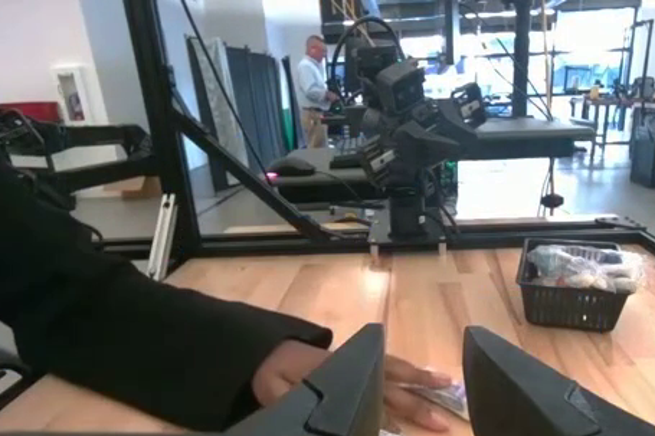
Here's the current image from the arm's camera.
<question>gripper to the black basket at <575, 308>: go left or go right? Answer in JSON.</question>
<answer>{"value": "right"}</answer>
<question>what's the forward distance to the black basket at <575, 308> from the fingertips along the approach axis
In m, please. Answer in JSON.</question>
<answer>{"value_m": 0.331}</answer>
